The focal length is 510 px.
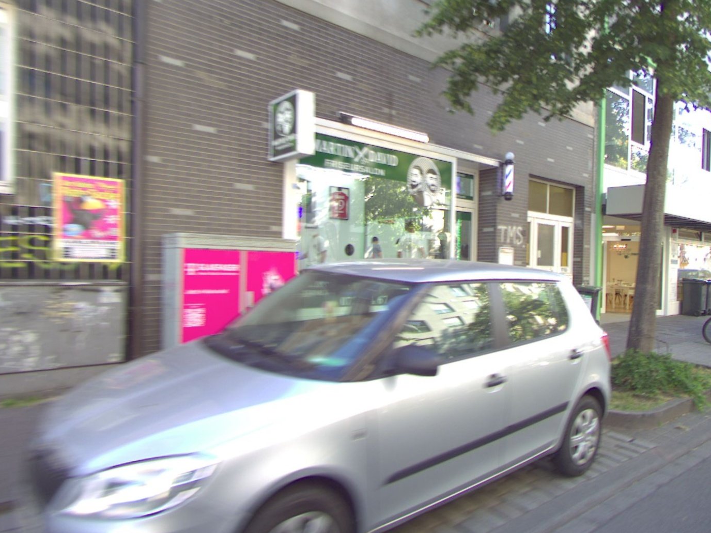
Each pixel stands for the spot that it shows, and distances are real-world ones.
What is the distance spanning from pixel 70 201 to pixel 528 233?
7906 mm

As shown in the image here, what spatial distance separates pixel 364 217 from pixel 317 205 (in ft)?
4.85

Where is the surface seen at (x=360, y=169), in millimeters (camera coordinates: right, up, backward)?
(90, 1355, -7464)

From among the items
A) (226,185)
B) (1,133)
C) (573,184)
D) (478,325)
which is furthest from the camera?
(573,184)

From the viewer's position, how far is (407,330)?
4364mm

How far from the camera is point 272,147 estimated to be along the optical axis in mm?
6534

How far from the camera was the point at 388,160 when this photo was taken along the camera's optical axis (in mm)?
7724

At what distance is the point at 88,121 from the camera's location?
17.6ft

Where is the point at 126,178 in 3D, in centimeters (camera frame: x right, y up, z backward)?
(-240, 89, -557)

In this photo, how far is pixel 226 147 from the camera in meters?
6.27

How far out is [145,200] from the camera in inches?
225

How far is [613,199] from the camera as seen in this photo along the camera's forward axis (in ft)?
37.5

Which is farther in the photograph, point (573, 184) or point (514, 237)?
point (573, 184)

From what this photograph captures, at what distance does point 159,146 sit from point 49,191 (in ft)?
3.86

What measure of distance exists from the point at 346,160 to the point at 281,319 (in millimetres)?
4799

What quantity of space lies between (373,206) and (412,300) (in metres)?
11.0

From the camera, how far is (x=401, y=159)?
793cm

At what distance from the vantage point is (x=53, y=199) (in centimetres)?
516

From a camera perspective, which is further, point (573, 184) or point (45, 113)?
point (573, 184)

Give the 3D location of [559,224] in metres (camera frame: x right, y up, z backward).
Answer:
(4.59, 0.90, -11.27)

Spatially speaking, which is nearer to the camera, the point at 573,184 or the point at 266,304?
the point at 266,304

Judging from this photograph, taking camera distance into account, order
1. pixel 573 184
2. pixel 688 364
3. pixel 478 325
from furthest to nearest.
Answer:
pixel 573 184, pixel 688 364, pixel 478 325

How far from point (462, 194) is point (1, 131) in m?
6.93
